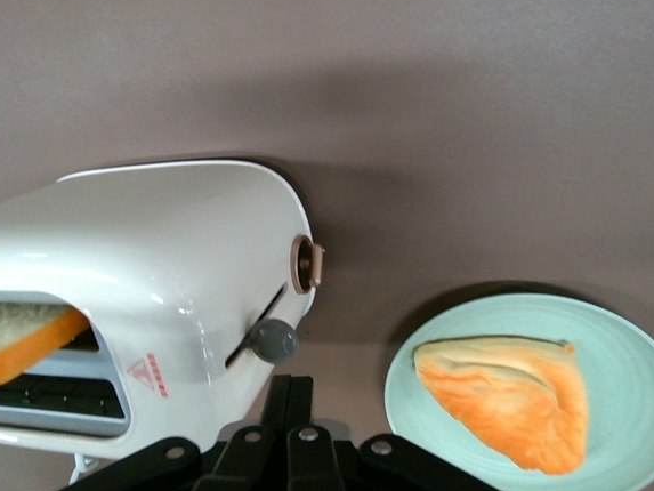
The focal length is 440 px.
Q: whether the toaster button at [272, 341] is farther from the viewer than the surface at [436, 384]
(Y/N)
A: N.
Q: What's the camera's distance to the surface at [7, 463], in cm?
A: 56.9 centimetres.
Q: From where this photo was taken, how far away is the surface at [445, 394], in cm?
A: 31.0 centimetres.
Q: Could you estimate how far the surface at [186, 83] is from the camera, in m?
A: 0.307 metres.
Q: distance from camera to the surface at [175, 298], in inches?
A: 7.2 inches.
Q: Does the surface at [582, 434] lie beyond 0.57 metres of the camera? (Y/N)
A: N.
